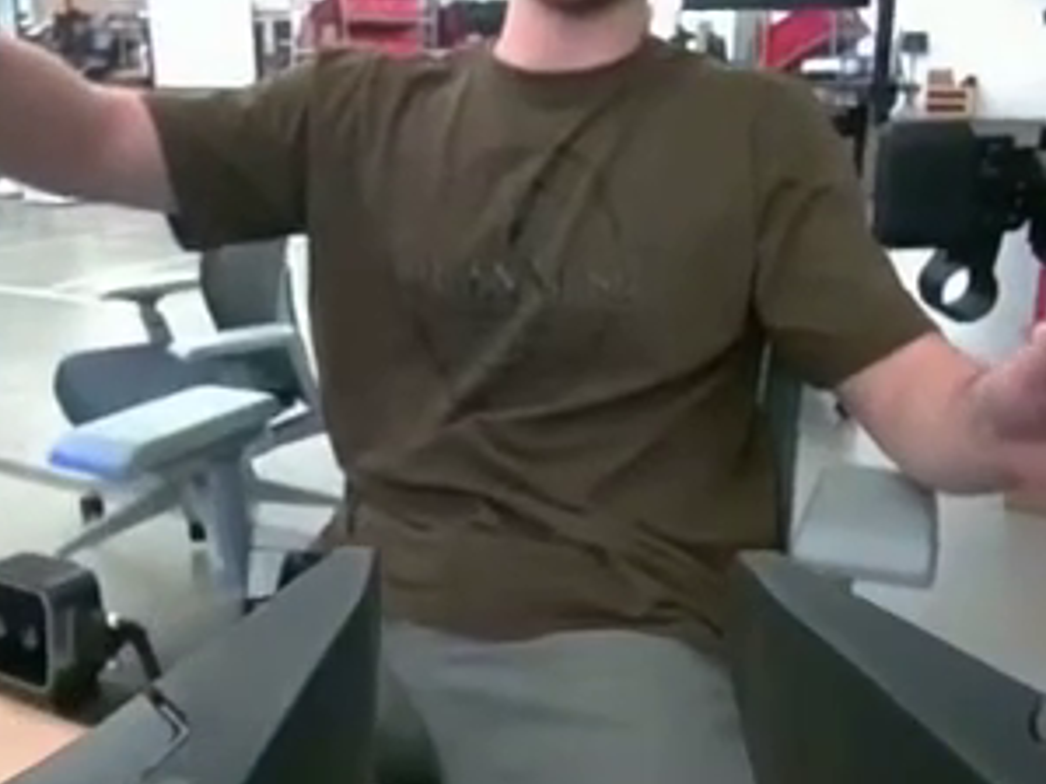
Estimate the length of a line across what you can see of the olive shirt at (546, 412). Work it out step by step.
Actual size ≈ 37.1 cm
Edges: (535, 75), (554, 631)
Size in the image = sqrt((554 - 535)^2 + (631 - 75)^2) = 556 px
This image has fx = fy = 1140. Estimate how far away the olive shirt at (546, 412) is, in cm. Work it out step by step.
Distance = focal length * actual size / size in the image = 1140 * 37.1 / 556 = 76.1 cm
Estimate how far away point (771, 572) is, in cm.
9.9
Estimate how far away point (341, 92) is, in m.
0.782
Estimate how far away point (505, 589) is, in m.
0.774
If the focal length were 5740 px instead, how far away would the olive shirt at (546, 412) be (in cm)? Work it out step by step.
Distance = focal length * actual size / size in the image = 5740 * 37.1 / 556 = 383.0 cm
